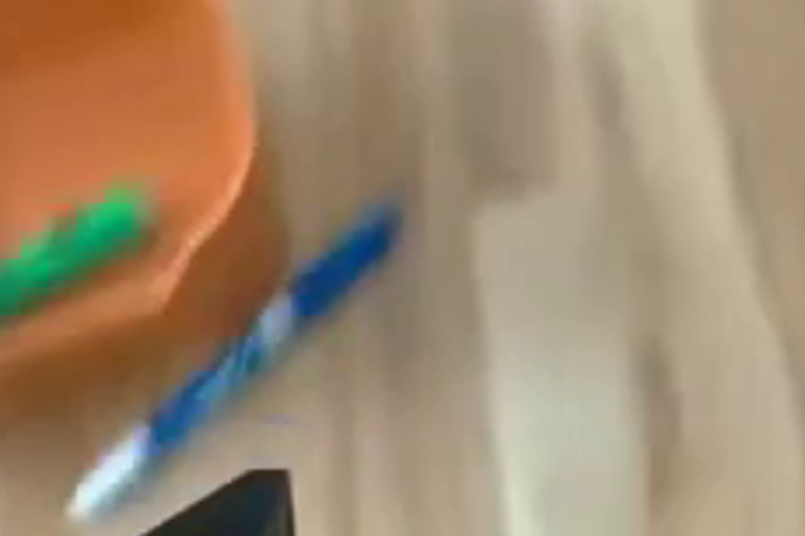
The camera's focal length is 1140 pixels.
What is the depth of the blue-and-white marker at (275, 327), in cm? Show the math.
True size ≈ 14.0 cm
Opposite edges: (76, 516), (397, 214)
Size in the image = √((397 - 76)² + (516 - 214)²) = 441 px
Depth = focal length · true size / size in the image = 1140 · 14.0 / 441 = 36.2 cm
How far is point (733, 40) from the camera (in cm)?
39.7
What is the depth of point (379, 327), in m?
0.371
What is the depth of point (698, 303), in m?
0.363
